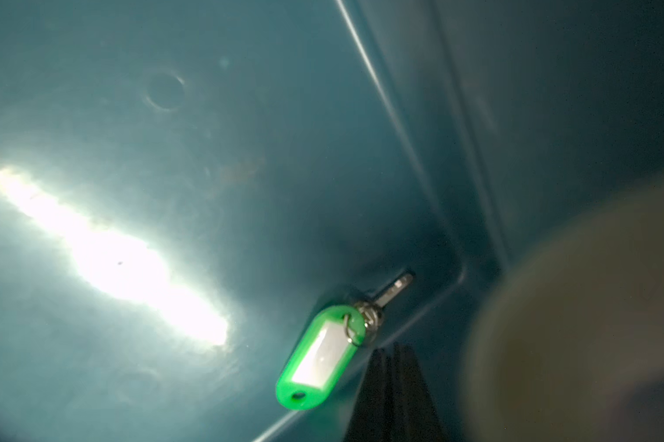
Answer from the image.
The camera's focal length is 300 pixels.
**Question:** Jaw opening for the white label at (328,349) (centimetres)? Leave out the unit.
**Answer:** 1.3

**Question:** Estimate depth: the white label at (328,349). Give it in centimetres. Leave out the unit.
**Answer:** 11.4

